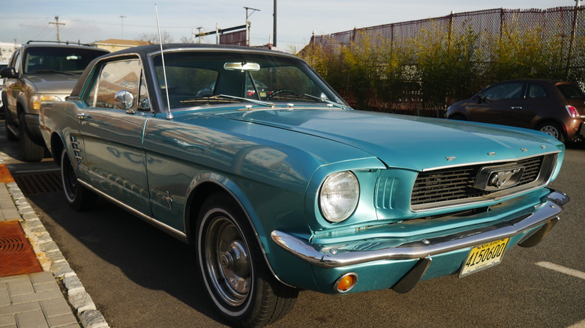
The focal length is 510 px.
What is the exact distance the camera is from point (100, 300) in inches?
126

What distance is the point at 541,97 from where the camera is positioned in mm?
10227

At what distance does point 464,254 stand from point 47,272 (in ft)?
8.99

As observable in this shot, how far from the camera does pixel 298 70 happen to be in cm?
441

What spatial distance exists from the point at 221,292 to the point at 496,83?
987 centimetres

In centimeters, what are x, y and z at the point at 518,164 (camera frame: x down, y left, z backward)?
(0, -133, -300)

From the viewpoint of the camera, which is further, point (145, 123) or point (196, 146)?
point (145, 123)

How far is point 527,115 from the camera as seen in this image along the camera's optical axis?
1036cm

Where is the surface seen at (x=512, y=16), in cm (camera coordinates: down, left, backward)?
(-394, -586, -1353)

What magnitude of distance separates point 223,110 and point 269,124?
705 mm

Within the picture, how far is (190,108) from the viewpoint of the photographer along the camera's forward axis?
3.56m

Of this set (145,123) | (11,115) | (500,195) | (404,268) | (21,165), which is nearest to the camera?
(404,268)

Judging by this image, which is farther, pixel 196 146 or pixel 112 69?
pixel 112 69

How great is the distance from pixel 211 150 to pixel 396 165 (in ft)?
3.40

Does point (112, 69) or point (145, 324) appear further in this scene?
point (112, 69)

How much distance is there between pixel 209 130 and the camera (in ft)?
9.78

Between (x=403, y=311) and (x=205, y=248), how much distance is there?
1.24 m

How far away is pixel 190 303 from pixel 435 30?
1381 centimetres

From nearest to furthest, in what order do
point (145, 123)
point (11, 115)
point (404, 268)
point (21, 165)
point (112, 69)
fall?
point (404, 268)
point (145, 123)
point (112, 69)
point (21, 165)
point (11, 115)

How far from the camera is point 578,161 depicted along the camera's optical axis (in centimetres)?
850

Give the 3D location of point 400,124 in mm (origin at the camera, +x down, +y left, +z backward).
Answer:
(-250, -688, -3227)

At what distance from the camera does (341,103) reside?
4.39 metres

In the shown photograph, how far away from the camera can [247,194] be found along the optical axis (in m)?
2.56
